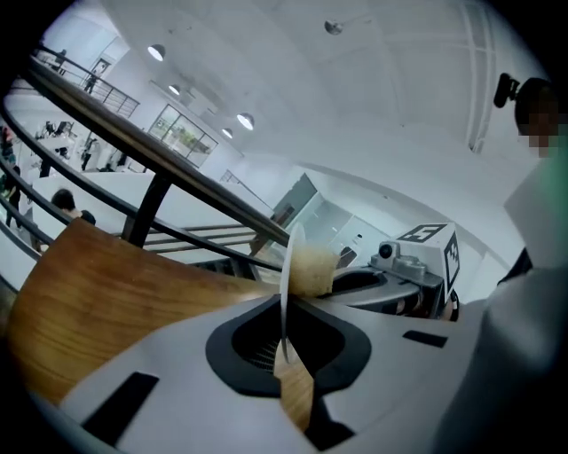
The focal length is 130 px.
(1) Find which of point x=404, y=187 and point x=361, y=115 lies farther from the camera.
Solution: point x=361, y=115
(2) How far does point x=361, y=115 sit from point x=355, y=192, in centimetres? Round it. Say it as you would aloud.
Solution: two hundred eighteen centimetres
(3) Say whether point x=355, y=192 is located less than 200 centimetres from the camera that shot this.
Solution: no
(4) Estimate how far from the lens point x=193, y=191 is. Use centimetres. Round it. Say it as you would aloud.
Solution: thirty-eight centimetres
